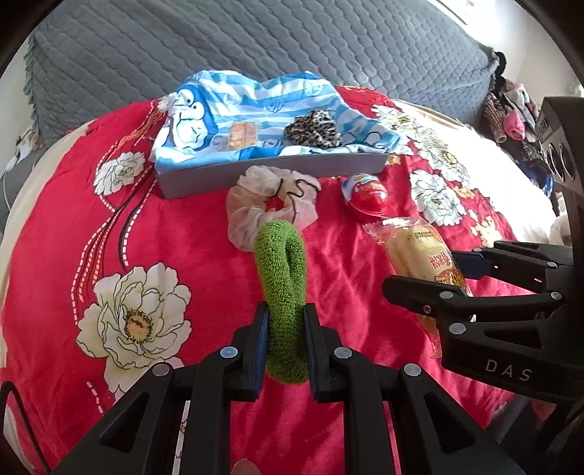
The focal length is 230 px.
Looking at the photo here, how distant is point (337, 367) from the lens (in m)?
0.073

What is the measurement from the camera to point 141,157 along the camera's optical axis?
0.849ft

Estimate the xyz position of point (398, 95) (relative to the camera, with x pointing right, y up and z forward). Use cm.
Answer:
(42.6, 60.6, 64.8)

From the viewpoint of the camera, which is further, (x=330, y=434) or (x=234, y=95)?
(x=234, y=95)

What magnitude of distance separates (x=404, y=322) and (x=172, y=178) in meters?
0.274

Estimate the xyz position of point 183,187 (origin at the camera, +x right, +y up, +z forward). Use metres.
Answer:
(-0.120, 0.072, 0.231)

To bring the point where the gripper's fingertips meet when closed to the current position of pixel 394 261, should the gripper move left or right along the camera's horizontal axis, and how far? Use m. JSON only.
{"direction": "right", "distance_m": 0.068}

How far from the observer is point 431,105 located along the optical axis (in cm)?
70.7

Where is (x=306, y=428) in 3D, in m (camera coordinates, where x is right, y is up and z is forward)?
(0.013, -0.129, 0.126)

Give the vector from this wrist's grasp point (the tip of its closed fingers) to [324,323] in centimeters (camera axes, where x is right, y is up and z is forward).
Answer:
(2.9, -2.3, 4.3)

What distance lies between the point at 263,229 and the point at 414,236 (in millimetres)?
94

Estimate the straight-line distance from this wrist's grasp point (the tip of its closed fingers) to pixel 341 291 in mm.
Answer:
76

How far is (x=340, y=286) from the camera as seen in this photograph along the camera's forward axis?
0.635ft

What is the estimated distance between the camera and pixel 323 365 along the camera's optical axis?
0.074m

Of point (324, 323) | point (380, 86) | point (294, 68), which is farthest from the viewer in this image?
point (380, 86)

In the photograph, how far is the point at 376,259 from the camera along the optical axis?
0.213 metres

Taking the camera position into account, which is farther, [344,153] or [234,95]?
[234,95]

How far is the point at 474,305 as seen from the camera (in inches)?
2.79

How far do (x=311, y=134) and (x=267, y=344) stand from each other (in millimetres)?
274

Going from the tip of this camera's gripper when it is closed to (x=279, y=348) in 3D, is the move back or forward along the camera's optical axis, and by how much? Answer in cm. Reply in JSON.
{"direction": "back", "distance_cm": 2.8}

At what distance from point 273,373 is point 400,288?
85mm

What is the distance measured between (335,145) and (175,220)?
0.207 metres

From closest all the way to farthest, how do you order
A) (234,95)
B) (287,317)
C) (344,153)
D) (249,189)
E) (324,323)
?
1. (287,317)
2. (324,323)
3. (249,189)
4. (344,153)
5. (234,95)

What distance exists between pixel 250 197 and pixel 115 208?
0.172 m

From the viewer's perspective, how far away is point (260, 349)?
0.082m

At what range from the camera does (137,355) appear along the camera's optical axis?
0.146m

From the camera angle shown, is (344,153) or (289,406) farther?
(344,153)
